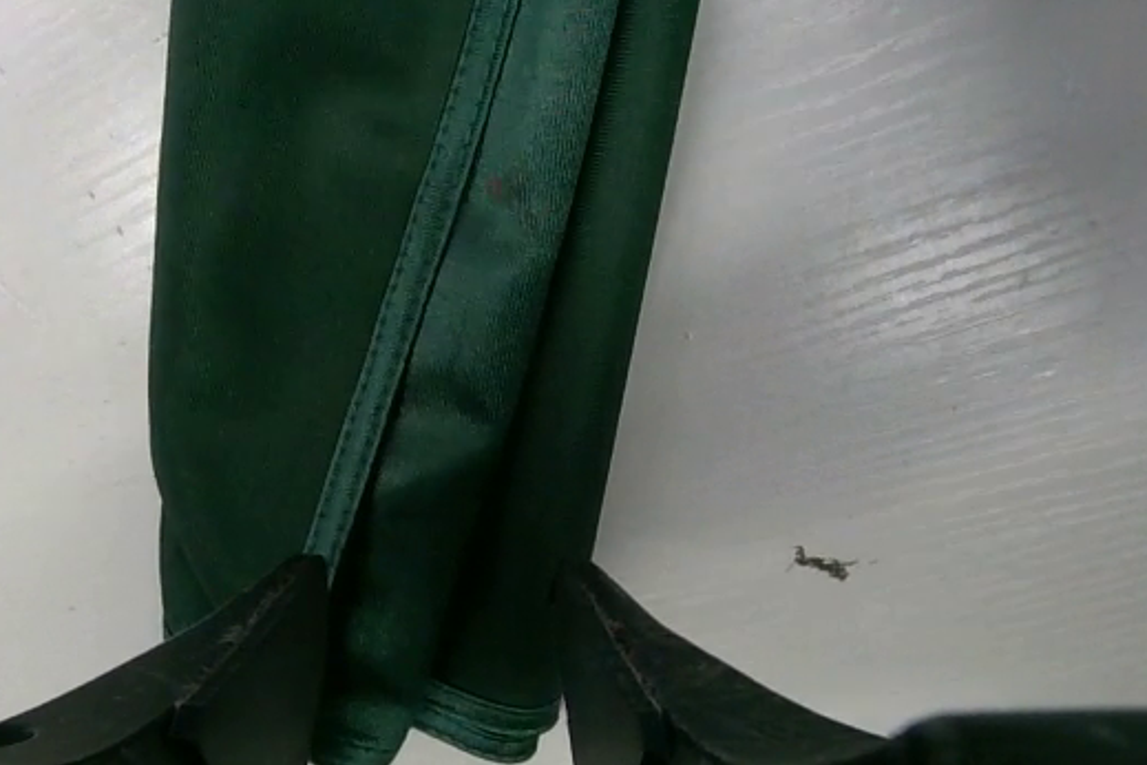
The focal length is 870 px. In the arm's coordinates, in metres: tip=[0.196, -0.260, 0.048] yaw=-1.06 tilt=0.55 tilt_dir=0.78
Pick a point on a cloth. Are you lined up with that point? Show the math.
Cloth: at (418, 131)
Where the gripper would land: (454, 539)
Offset right in the picture ≈ -0.006 m
Offset up in the picture ≈ 0.071 m
Picture right, in the arm's axes = (cos(yaw), sin(yaw)) = (cos(-1.06), sin(-1.06)) = (0.489, -0.872)
Picture up, in the arm's axes = (-sin(yaw), cos(yaw)) = (0.872, 0.489)
Move = offset right · picture right + offset up · picture up = -0.006 · (0.489, -0.872) + 0.071 · (0.872, 0.489) = (0.059, 0.040) m
Target = tip + move = (0.196, -0.260) + (0.059, 0.040) = (0.255, -0.220) m
Distance to move = √(0.059² + 0.040²) = 0.071 m
Lined up (within 0.02 m)? 0.071 ≥ 0.02, so no
